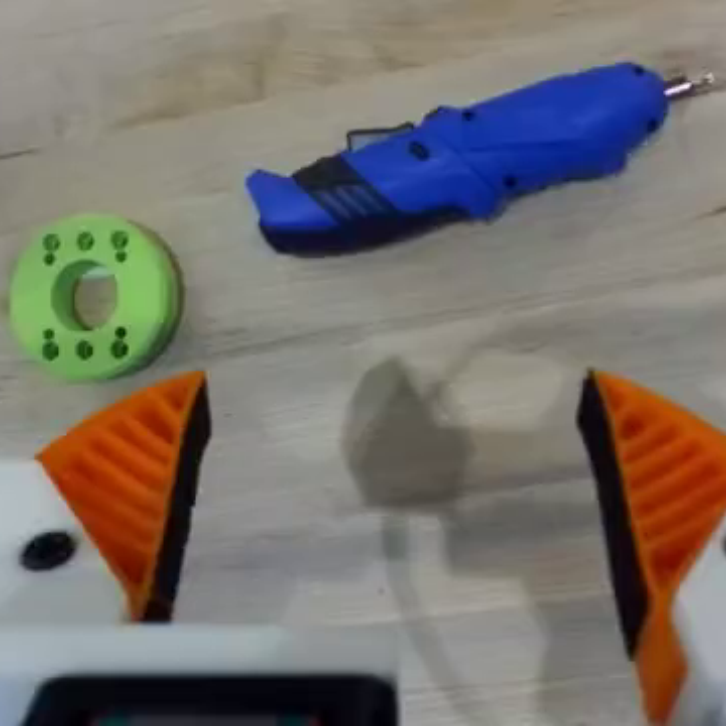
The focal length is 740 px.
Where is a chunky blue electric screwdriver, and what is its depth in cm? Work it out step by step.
Position in the image: (438, 172)
Edges: (261, 216), (666, 109)
Size in pixels = sqrt((666 - 261)**2 + (216 - 109)**2) = 419 px
Actual size ~ 19.6 cm
Depth = focal length * actual size / size in pixels = 740 * 19.6 / 419 = 34.6 cm
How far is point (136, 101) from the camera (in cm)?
41.3
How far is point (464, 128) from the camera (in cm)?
34.4
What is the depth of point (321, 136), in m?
0.397
